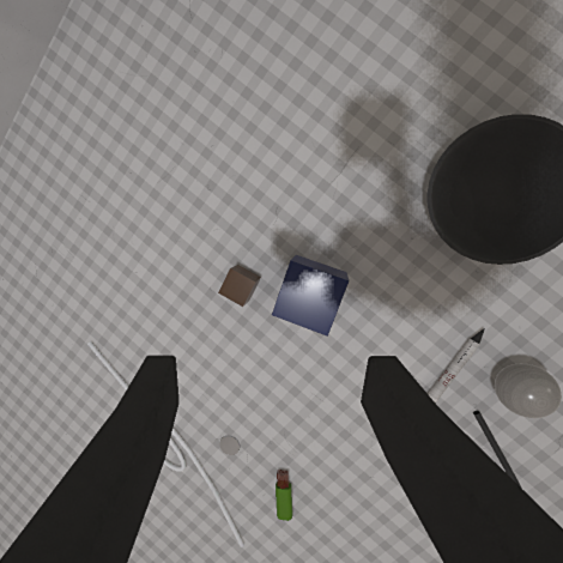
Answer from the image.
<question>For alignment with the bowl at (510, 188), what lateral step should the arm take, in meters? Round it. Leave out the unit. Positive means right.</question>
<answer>+0.21</answer>
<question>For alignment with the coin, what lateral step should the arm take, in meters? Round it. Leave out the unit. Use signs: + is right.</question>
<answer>-0.03</answer>
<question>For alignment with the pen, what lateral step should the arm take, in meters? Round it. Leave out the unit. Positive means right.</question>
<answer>+0.18</answer>
